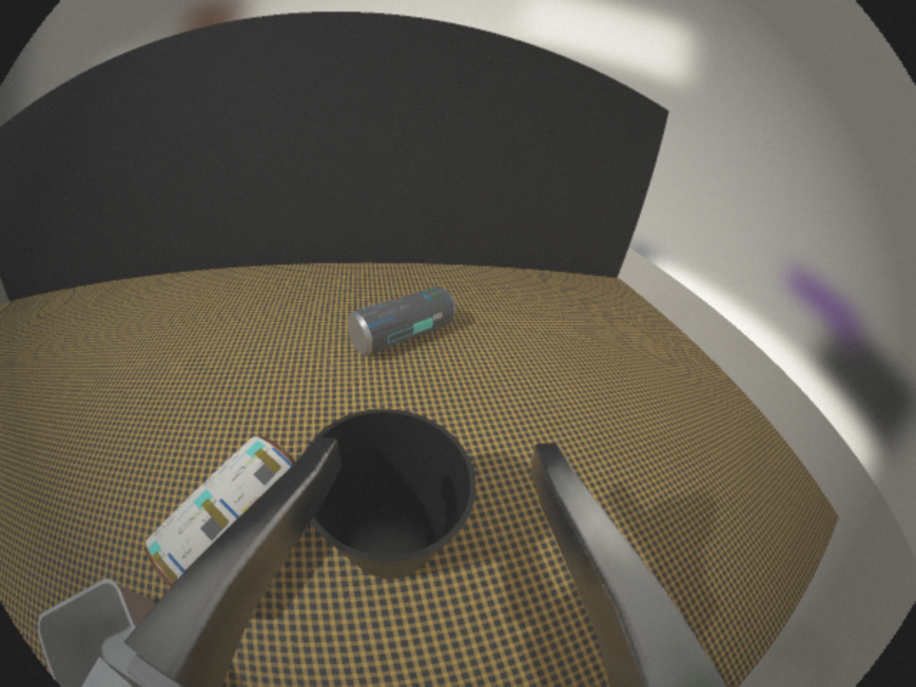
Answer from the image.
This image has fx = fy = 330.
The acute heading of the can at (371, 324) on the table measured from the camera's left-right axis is 44 degrees.
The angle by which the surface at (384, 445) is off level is 82 degrees.
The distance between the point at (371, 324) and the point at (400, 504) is 19.0 cm.
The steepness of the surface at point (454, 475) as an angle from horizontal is 82 degrees.
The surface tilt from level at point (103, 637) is 0 degrees.
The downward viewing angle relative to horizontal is 35 degrees.
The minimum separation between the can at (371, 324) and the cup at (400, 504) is 16.3 cm.
